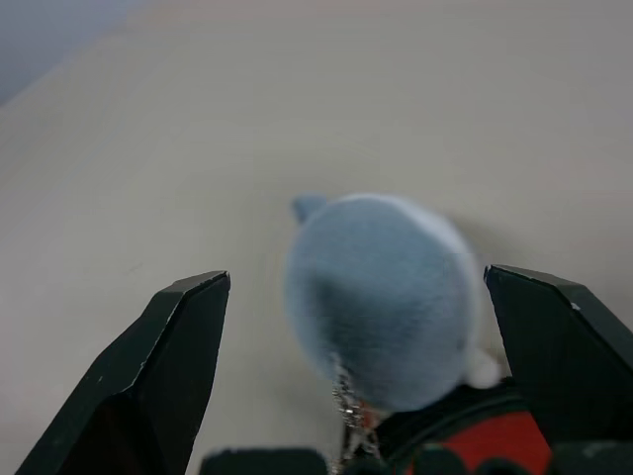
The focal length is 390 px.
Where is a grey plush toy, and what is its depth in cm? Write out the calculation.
Pixel: (383, 276)
Edge pixels: (370, 193), (404, 409)
Span in the image = √((404 - 370)² + (409 - 193)²) = 219 px
True span ≈ 7.0 cm
Distance = focal length · true span / span in the image = 390 · 7.0 / 219 = 12.5 cm
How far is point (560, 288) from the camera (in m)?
0.076
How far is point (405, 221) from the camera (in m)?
0.122
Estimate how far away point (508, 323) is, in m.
0.093
